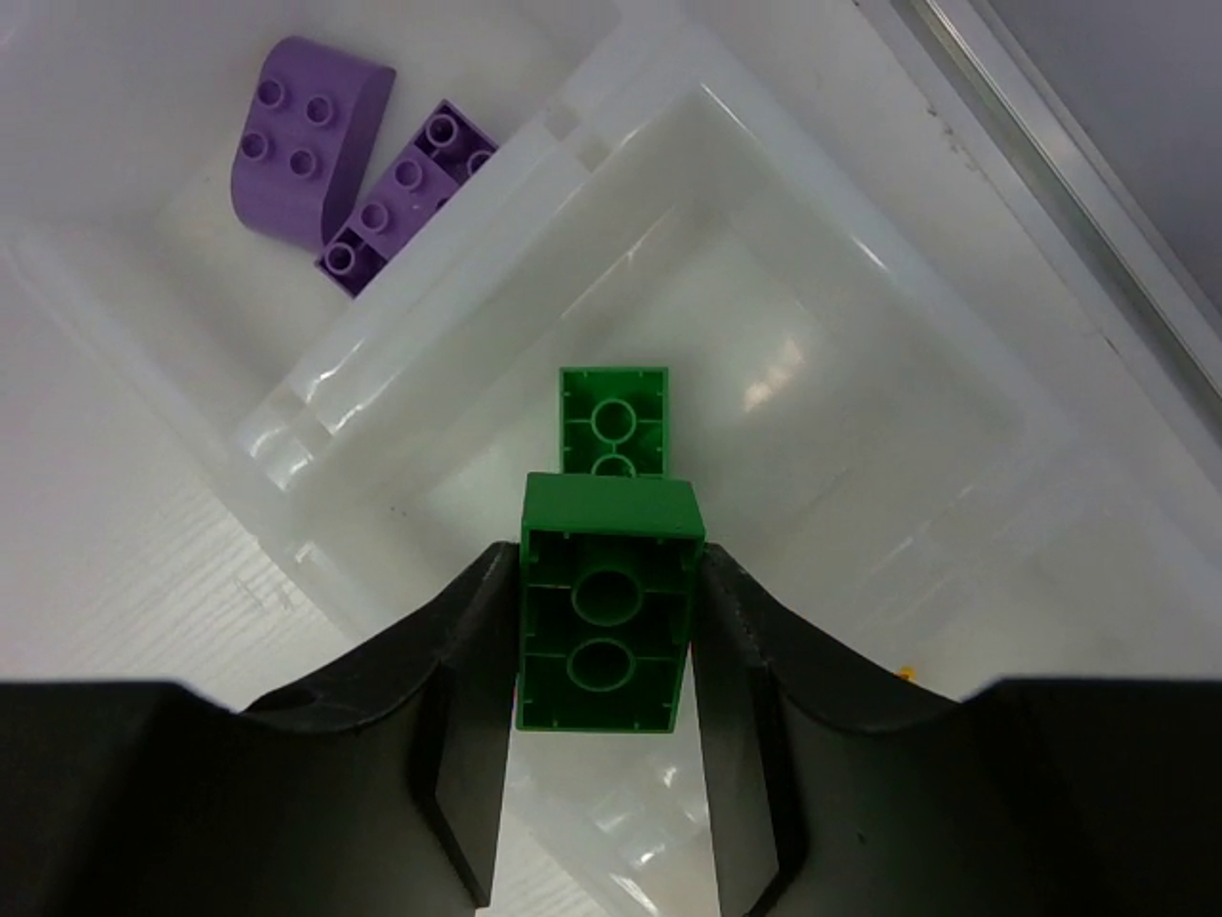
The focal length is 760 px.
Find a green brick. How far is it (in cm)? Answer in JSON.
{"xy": [613, 545], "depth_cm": 13.9}
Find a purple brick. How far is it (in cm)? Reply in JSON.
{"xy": [319, 96], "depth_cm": 22.0}
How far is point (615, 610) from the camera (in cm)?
13.7
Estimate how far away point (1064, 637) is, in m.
0.231
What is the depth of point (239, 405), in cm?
22.7
